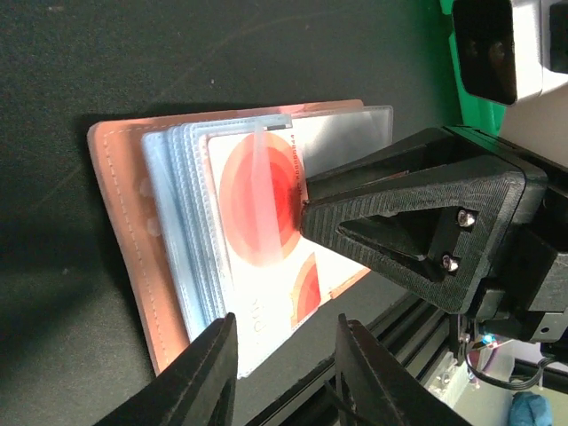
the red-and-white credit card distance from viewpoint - 133 millimeters
